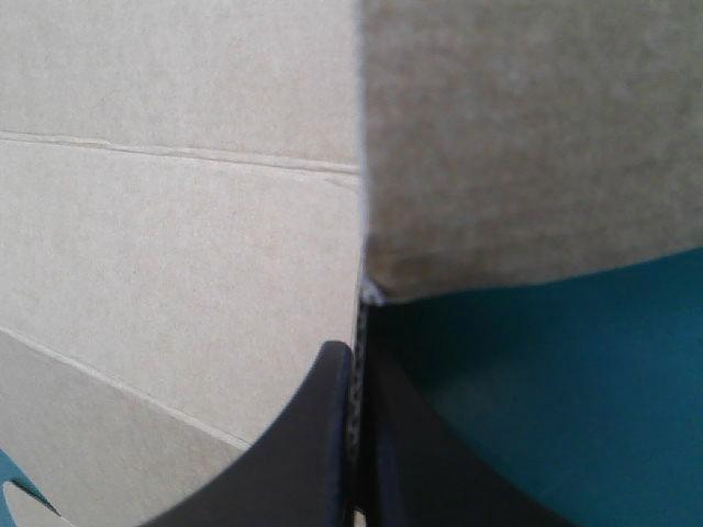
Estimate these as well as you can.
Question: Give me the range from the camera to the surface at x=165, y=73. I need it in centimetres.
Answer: That's 20.7cm.

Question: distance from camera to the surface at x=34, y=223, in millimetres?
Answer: 295mm, roughly.

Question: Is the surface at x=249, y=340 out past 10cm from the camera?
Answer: Yes

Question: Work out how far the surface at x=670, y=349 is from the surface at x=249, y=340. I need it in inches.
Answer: I get 5.7in.

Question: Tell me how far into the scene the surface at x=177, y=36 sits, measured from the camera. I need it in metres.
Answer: The camera is 0.198m from the surface at x=177, y=36.

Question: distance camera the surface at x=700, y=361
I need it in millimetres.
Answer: Around 129mm.

